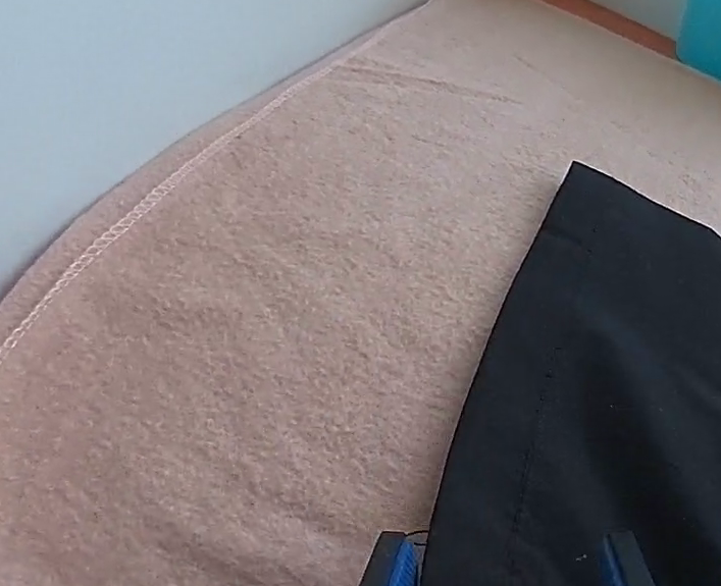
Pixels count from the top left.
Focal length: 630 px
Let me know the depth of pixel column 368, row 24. Maybe 0.325 m.
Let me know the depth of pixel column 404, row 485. Maybe 0.140 m.
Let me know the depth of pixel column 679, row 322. Maybe 0.179 m.
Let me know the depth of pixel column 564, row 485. Maybe 0.131 m.
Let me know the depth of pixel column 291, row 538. Maybe 0.126 m.
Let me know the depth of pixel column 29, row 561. Maybe 0.112 m.
